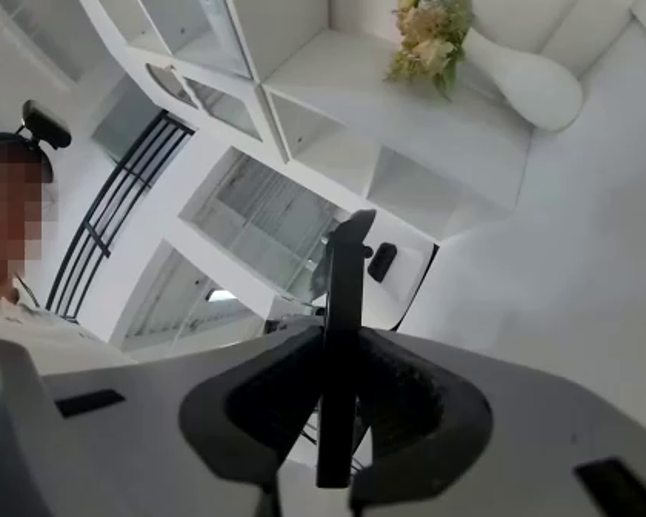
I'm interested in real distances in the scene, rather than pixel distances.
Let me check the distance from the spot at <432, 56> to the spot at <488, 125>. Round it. 0.18 m
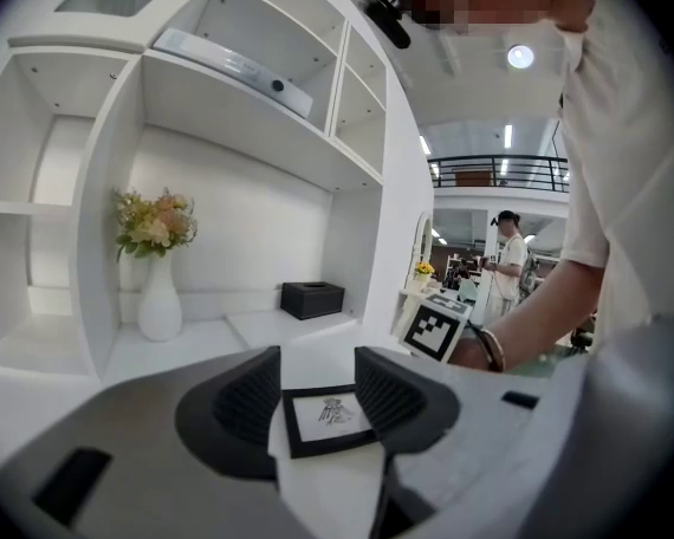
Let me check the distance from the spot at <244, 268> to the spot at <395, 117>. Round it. 1.49 m
